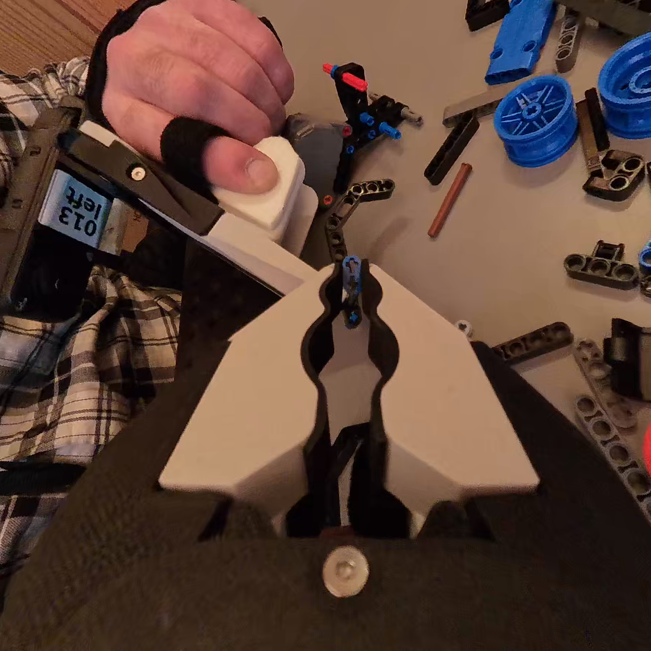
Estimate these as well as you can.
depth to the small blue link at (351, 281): 0.144 m
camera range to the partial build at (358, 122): 0.222 m
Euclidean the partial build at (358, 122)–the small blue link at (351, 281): 0.131 m
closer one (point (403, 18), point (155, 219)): point (155, 219)
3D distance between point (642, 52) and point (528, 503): 0.172 m
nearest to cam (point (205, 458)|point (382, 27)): point (205, 458)
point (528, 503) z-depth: 0.061 m
